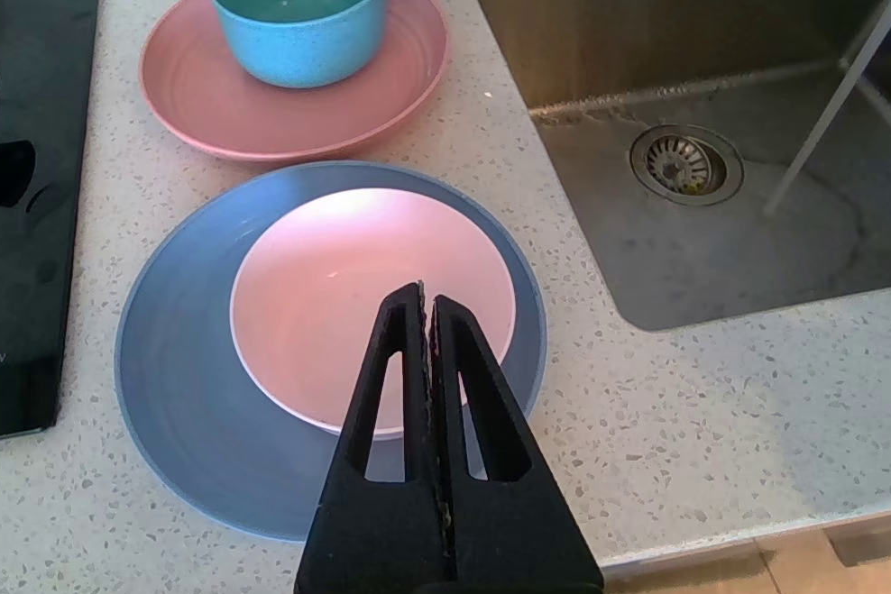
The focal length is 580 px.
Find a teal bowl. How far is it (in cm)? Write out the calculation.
Location: (304, 41)
Endpoints: (227, 44), (381, 44)
Apparent size = 381 - 227 = 154 px
Real size ≈ 9.4 cm
Distance from the camera = focal length * real size / apparent size = 580 * 9.4 / 154 = 35.4 cm
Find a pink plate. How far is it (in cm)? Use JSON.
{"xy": [368, 240], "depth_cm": 28.2}
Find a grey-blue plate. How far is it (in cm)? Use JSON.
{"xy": [240, 458], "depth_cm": 25.7}
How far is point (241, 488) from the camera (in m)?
0.247
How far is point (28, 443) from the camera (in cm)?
27.7
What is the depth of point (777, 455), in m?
0.256
